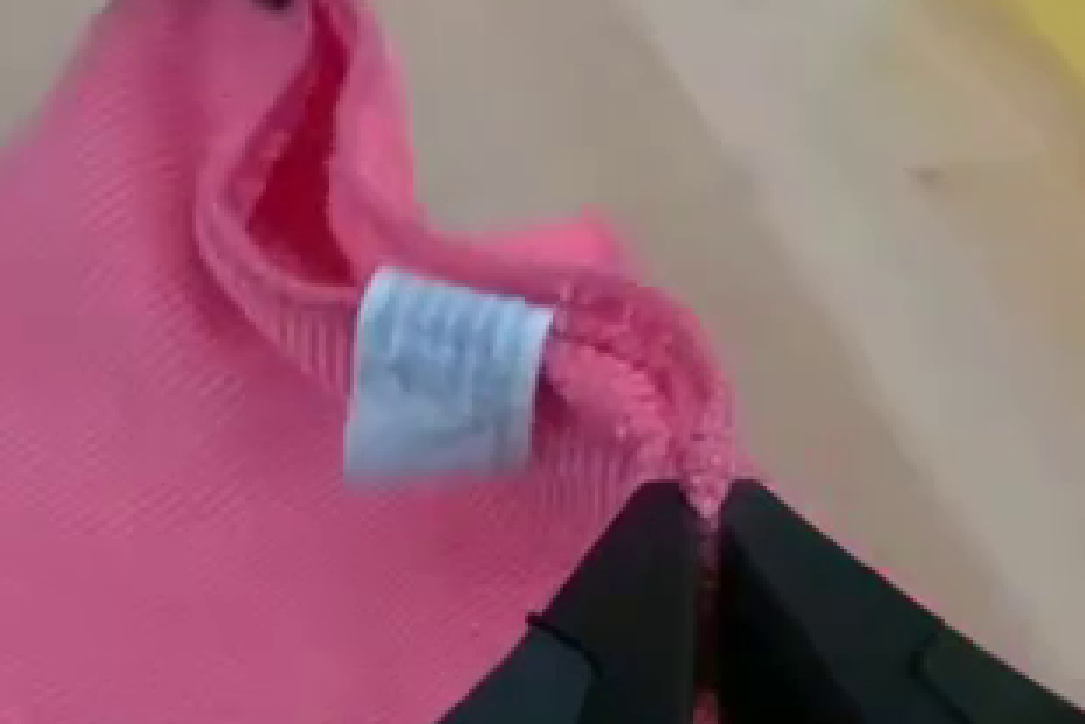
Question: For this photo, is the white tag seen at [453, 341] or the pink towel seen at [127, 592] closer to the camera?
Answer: The white tag.

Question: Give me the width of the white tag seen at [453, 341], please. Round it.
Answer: 2 centimeters.

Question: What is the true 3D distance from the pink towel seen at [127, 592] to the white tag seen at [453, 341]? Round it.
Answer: 8 centimeters.

